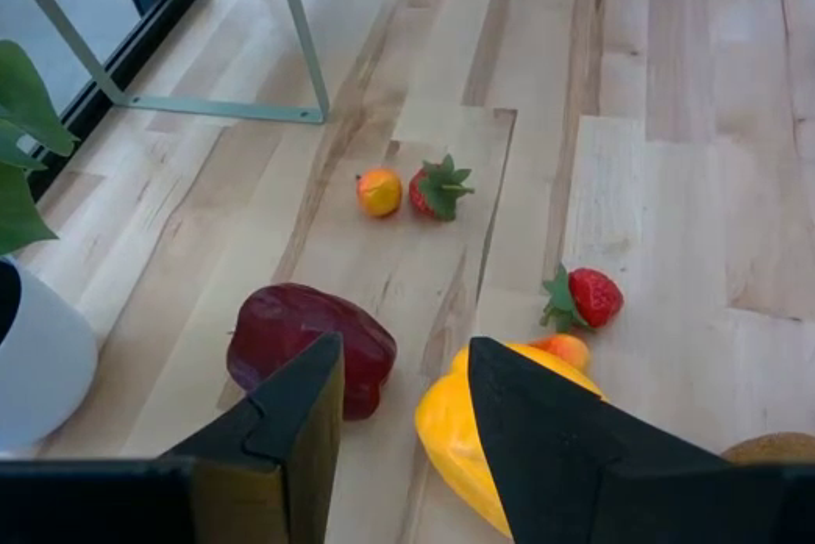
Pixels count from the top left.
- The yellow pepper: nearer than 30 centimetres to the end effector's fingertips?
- Yes
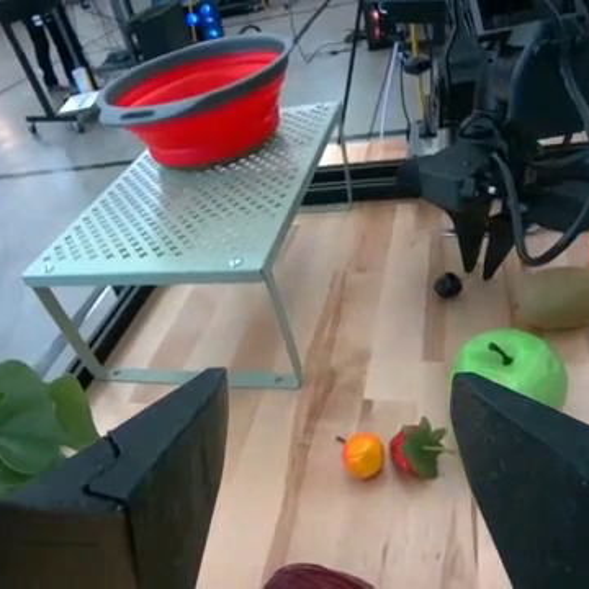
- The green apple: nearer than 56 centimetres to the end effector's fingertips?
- Yes
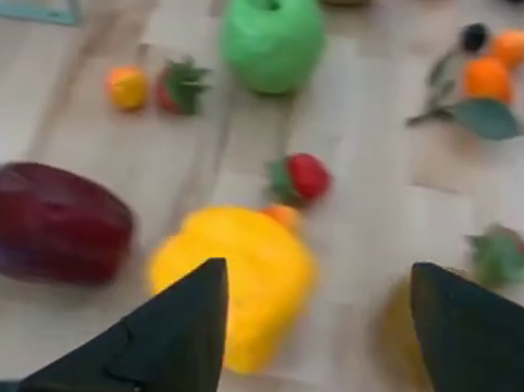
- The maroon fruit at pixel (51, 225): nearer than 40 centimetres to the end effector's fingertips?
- Yes
